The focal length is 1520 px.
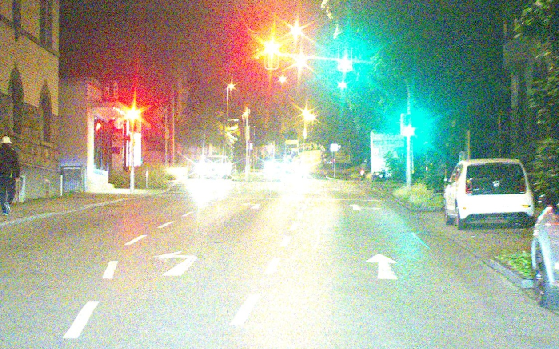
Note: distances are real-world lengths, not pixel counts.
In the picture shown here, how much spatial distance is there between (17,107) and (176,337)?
2941 centimetres

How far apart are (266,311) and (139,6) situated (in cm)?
5116

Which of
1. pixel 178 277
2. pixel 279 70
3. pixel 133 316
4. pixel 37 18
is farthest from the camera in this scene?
pixel 279 70

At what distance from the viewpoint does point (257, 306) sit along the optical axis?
15.6 metres

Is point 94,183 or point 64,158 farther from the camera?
point 94,183

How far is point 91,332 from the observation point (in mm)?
13126

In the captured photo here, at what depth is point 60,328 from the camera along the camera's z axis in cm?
1344

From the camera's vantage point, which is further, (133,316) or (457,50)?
(457,50)

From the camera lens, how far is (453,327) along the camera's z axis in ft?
46.1

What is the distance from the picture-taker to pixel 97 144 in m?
56.7

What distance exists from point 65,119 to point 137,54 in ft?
56.0

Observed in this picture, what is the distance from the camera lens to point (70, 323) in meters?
13.9

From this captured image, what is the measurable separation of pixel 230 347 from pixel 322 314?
2.95m

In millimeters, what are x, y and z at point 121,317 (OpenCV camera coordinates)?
(-1511, 1356, 14499)

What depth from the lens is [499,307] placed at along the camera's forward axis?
15.8 m

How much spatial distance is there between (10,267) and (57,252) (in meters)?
2.80

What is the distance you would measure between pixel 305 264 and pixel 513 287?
4.24 meters

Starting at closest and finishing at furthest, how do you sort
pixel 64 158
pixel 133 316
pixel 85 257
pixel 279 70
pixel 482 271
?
1. pixel 133 316
2. pixel 482 271
3. pixel 85 257
4. pixel 64 158
5. pixel 279 70

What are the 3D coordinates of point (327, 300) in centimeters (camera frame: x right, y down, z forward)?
(52, 134, 1632)

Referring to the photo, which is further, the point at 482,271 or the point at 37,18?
the point at 37,18

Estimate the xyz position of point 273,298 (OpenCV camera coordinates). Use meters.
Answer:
(-0.07, 1.35, 16.66)

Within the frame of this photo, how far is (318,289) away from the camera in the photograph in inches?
706

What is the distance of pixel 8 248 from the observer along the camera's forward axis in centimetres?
2458
